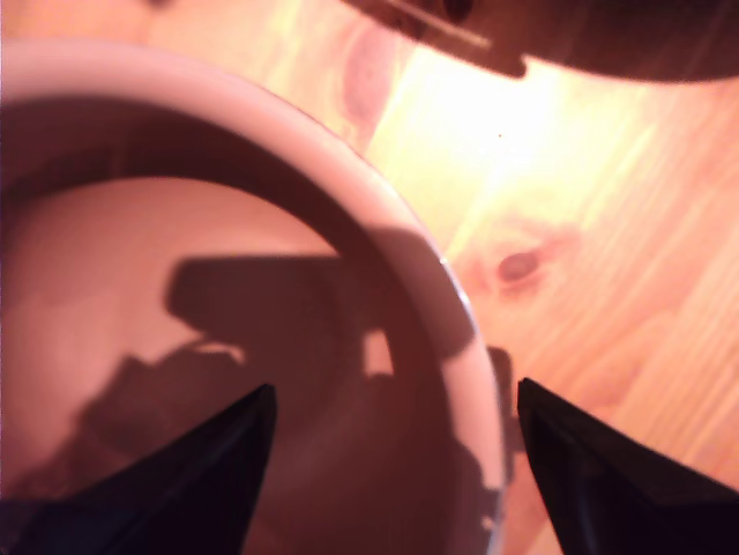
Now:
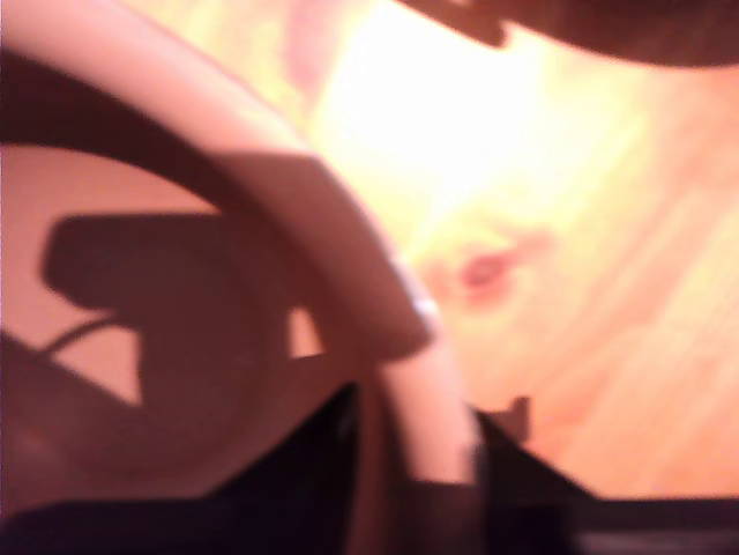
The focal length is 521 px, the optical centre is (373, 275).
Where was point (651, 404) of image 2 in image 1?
[684, 386]
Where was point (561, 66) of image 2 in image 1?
[575, 89]
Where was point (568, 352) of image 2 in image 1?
[600, 337]
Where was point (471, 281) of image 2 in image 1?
[507, 276]
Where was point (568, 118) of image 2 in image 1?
[585, 132]
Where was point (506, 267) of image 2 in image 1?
[537, 263]
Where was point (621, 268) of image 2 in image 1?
[644, 261]
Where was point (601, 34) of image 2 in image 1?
[608, 60]
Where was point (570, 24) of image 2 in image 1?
[581, 55]
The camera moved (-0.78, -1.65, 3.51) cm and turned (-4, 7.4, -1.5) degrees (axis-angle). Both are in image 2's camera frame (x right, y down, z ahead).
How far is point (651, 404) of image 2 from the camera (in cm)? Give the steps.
Match in image 1: (684, 386)
Lens distortion: small
Corrected for the turn = (684, 386) rotated by (4, -7.4, 1.5) degrees = (593, 349)
Shift in x = 593 - 651 = -58 px
Pixels from centre = 593 - 373 = 220 px
Depth = (focal length * move right - pixels from centre * move ahead) / shift = (521 * (-0.78) - 220 * 3.51) / (-58) = (-406.38 - 772.2) / (-58) = -1178.58 / (-58) = 20.3 cm
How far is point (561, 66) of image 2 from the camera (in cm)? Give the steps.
Match in image 1: (575, 89)
Lens distortion: small
Corrected for the turn = (575, 89) rotated by (4, -7.4, 1.5) degrees = (510, 60)
Shift in x = 510 - 561 = -51 px
Pixels from centre = 510 - 373 = 137 px
Depth = (focal length * move right - pixels from centre * move ahead) / shift = (521 * (-0.78) - 137 * 3.51) / (-51) = (-406.38 - 480.87) / (-51) = -887.25 / (-51) = 17.4 cm
